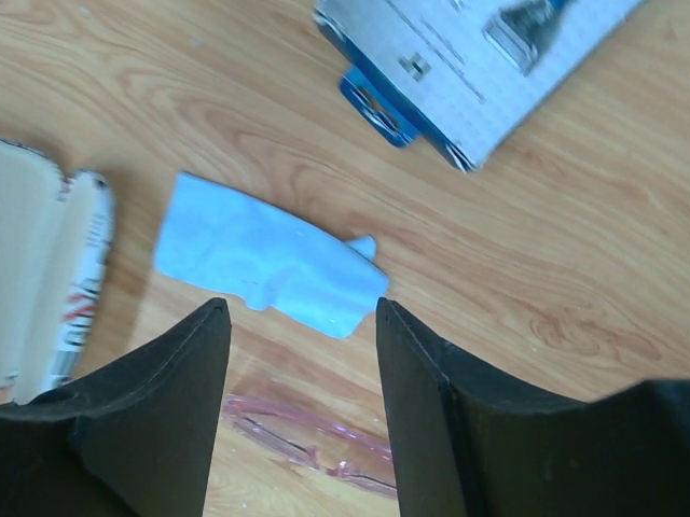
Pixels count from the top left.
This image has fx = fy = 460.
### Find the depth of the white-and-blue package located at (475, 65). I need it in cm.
23.3 cm

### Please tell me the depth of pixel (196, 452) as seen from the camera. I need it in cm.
10.3 cm

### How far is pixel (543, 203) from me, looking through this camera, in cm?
28.0 cm

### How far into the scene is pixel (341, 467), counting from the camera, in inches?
11.9 in

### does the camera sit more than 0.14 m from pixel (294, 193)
yes

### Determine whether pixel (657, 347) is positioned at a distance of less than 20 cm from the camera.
no

